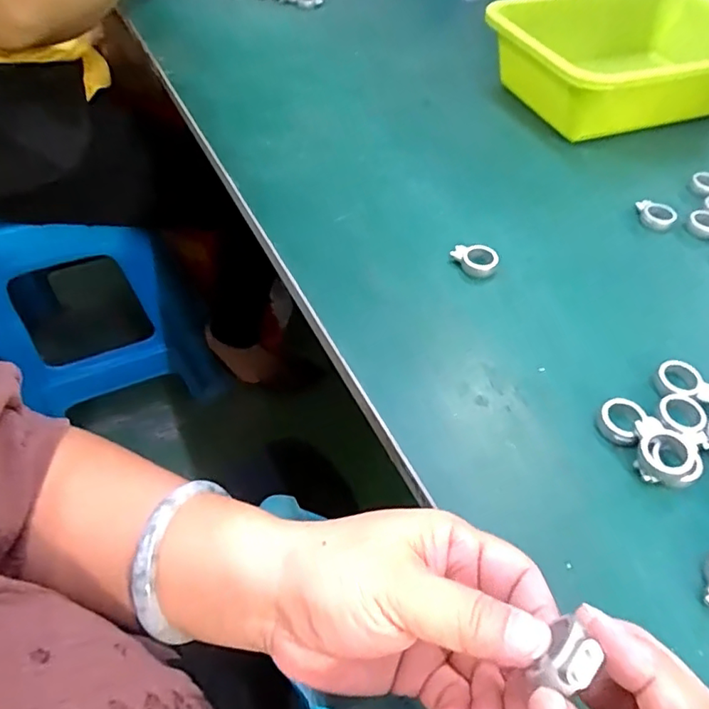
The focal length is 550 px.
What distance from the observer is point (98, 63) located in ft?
2.43

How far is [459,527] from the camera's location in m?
0.23

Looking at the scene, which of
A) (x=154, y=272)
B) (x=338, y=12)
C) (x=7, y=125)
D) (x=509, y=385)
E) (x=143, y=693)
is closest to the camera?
(x=143, y=693)

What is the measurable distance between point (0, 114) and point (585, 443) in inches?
27.78

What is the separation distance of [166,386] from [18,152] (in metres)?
0.54

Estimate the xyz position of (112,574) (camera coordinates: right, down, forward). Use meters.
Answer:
(-0.106, 0.097, 0.260)

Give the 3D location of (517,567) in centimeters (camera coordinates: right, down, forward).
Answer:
(6.6, 8.5, 22.4)

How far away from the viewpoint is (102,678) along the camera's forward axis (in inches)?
8.01

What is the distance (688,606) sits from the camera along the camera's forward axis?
255 millimetres

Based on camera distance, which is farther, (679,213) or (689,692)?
(679,213)

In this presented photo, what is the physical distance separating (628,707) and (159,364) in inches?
39.01

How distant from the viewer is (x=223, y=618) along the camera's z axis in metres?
0.24

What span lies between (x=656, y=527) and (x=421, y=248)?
23.8cm

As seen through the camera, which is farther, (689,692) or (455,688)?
(455,688)

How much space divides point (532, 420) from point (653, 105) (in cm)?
36.5

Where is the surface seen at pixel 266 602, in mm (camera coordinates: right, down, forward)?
(-33, 95, 222)

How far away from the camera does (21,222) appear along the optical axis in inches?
31.08

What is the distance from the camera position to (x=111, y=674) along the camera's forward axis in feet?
0.68

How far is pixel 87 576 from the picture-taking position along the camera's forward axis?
0.26 metres

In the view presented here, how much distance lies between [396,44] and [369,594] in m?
0.61

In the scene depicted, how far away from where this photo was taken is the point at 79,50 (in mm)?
695

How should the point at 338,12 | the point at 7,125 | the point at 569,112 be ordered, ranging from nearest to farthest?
the point at 569,112, the point at 7,125, the point at 338,12
